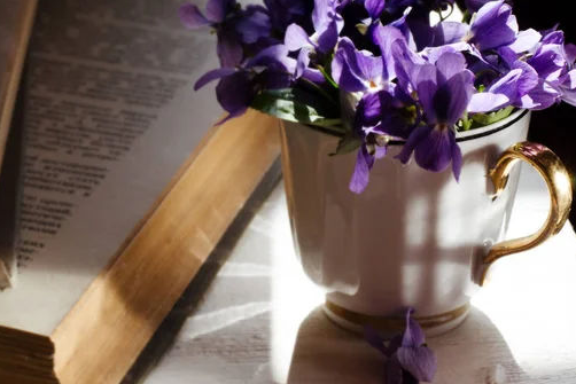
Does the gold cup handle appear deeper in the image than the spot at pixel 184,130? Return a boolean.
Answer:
false
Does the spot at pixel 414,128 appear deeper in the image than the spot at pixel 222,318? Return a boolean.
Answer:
false
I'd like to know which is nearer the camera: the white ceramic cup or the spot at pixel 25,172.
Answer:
The white ceramic cup sits closer.
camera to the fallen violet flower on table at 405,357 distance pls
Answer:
45.8 centimeters from the camera.
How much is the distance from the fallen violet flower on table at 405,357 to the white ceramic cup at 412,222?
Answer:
The distance is about 4.6 centimeters.
